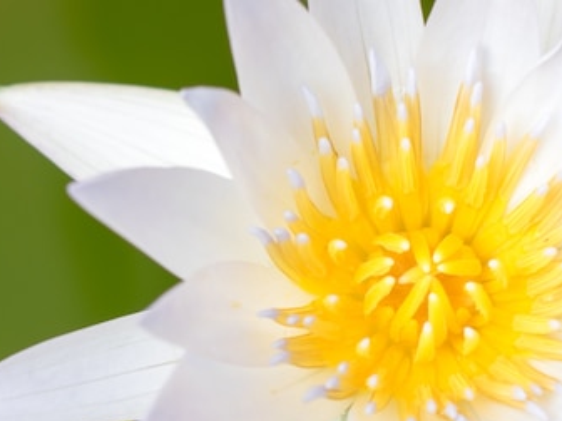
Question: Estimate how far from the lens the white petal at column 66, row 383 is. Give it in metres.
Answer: ~0.174 m

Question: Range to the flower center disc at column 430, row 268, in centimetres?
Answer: ~17.8 cm

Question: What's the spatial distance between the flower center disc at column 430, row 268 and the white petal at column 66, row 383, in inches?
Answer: ~1.7 in

